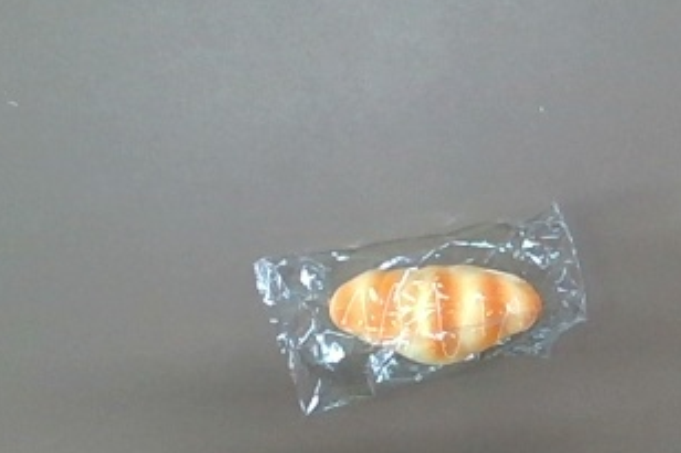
**I'd like the real length of the croissant, please. Measure in mm. Leave out the unit.**
130

**How wide is the croissant, so I know how far to open the claw? Measure in mm. Leave out the unit.**
62

